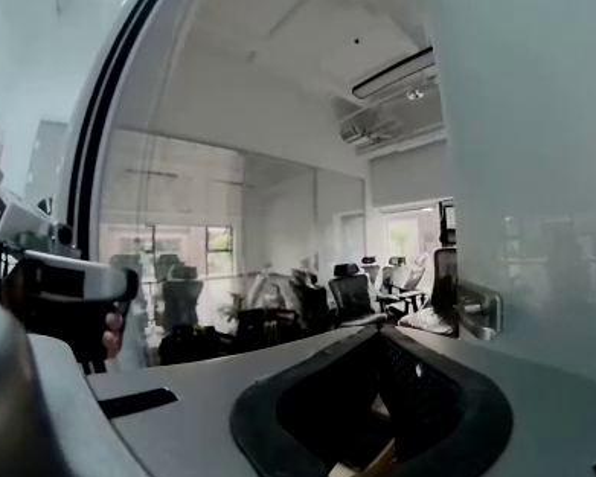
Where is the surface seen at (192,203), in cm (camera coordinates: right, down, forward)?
(-124.1, -38.5, 272.6)

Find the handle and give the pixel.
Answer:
(476,313)

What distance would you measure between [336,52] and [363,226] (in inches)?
112.53

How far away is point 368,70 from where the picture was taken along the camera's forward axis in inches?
101.96

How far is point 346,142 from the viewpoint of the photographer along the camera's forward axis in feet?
12.107

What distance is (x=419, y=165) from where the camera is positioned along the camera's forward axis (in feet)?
10.413

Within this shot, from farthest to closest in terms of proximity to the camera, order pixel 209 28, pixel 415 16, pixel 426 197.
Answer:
pixel 426 197
pixel 209 28
pixel 415 16

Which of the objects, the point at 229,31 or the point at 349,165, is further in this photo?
the point at 349,165

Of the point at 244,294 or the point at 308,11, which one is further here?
the point at 244,294

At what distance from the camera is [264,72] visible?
287.8cm

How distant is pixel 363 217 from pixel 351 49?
274.5cm

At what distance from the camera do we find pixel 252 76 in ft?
9.222

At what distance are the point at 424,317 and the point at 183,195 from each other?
2.776 metres

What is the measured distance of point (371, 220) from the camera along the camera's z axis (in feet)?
13.091

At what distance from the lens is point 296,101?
10.392 feet

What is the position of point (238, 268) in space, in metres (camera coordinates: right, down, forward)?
(-0.758, 0.386, 3.033)

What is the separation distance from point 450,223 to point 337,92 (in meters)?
2.794

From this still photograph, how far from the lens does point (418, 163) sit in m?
3.194
